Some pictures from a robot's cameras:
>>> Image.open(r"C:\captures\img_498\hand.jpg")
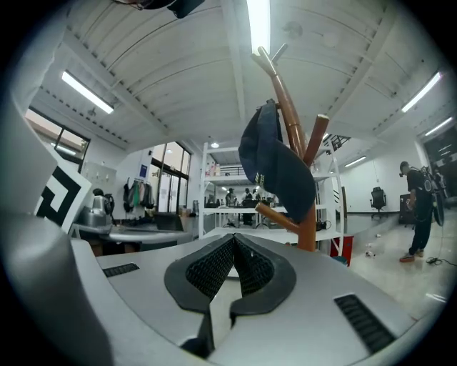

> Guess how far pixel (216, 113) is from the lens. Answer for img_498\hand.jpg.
Looks like 1.95 meters.
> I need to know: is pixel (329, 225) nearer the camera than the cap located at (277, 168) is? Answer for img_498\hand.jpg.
no
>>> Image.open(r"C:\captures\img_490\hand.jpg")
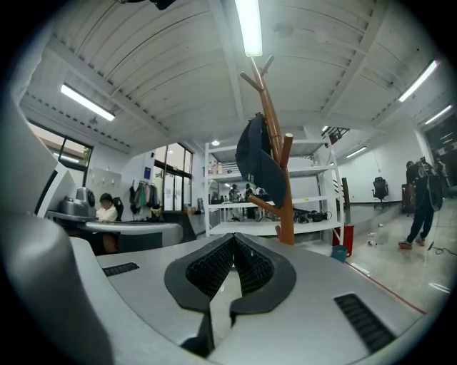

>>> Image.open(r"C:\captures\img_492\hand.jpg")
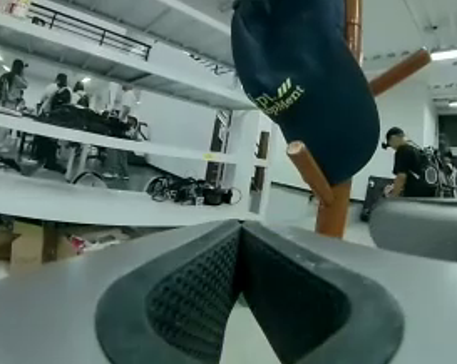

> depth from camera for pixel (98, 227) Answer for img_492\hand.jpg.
I'd estimate 1.40 meters.
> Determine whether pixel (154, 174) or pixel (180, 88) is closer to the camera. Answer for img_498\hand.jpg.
It looks like pixel (180, 88) is nearer.
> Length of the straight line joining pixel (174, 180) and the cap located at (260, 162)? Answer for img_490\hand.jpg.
5.98 meters or so.
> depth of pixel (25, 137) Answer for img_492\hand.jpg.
Its depth is about 4.03 meters.
